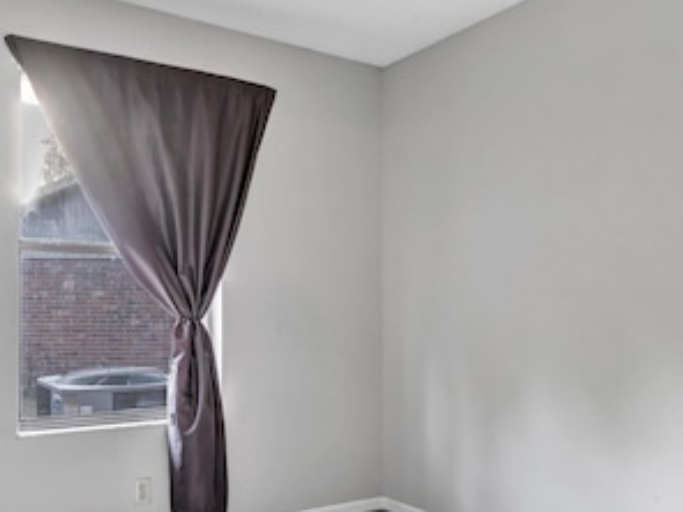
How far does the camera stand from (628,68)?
291 cm

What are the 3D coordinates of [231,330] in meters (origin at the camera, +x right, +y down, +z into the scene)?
(-0.54, 0.37, 3.50)

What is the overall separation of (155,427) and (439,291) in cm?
154

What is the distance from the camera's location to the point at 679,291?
2.69 m

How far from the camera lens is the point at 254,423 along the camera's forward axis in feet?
11.6

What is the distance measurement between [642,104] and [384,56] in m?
1.53

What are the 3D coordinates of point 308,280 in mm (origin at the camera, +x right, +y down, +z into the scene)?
(-179, 134, 3769)

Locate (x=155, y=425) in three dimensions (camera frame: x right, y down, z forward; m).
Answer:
(-0.86, 0.78, 3.24)

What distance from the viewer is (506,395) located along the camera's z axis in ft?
10.8

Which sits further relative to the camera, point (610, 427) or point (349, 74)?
point (349, 74)

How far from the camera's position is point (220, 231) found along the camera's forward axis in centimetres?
341

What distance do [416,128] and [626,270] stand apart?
1443 mm

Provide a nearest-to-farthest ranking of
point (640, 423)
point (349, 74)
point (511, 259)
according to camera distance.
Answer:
1. point (640, 423)
2. point (511, 259)
3. point (349, 74)

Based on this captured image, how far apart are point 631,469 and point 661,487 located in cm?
13

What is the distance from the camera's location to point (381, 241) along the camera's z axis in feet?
13.3

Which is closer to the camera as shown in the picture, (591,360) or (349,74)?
(591,360)

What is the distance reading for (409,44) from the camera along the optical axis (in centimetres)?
384

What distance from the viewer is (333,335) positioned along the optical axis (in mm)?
3848

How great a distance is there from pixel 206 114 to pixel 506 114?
1382 millimetres

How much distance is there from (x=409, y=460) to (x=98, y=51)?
252cm

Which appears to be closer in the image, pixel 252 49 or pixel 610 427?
pixel 610 427

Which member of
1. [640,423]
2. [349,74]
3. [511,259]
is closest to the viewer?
[640,423]

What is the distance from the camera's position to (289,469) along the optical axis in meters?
3.64
